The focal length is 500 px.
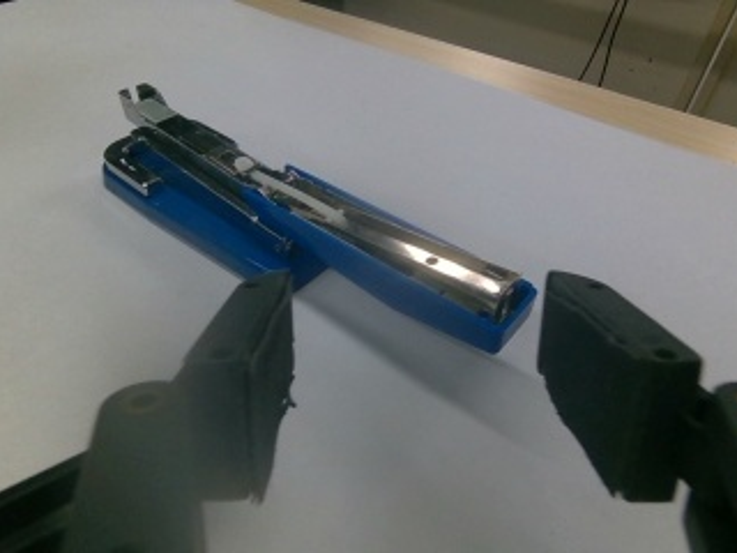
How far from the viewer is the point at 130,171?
23.1 cm

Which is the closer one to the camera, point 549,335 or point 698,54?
point 549,335

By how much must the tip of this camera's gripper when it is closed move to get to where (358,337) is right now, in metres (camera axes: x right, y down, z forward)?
(-0.013, 0.016, 0.069)

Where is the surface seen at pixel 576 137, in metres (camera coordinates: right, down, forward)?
(0.122, -0.081, 0.289)

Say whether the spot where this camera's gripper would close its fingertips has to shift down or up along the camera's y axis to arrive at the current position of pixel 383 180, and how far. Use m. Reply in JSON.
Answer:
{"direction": "up", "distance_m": 0.055}

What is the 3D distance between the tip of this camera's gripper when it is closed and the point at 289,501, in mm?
70

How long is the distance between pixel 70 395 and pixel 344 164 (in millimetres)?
165

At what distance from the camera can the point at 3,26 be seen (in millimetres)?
413

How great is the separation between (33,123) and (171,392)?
30.0 cm

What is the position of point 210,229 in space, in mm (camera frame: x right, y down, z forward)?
(-66, -20, 210)

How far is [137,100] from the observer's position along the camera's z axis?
23.6 centimetres

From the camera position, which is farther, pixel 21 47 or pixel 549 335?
pixel 21 47

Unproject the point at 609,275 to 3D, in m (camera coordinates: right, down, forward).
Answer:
(0.100, 0.000, 0.207)

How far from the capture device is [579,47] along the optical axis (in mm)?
1269

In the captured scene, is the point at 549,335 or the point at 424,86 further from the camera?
the point at 424,86

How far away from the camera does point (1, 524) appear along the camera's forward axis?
5.7 cm

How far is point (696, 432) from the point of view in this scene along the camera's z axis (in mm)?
67

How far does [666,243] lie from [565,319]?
170 millimetres

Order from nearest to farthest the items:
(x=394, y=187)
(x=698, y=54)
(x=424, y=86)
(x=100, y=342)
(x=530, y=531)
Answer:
(x=530, y=531), (x=100, y=342), (x=394, y=187), (x=424, y=86), (x=698, y=54)

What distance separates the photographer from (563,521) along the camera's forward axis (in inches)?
5.36

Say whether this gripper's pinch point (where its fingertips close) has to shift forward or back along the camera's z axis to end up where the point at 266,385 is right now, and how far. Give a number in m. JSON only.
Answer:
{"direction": "back", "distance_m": 0.035}

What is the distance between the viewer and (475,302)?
14.6 centimetres

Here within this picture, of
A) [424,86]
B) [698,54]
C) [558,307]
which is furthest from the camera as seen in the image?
[698,54]

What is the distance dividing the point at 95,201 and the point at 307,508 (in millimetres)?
182

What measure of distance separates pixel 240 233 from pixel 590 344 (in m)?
0.158

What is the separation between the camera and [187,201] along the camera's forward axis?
223mm

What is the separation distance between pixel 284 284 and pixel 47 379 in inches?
4.82
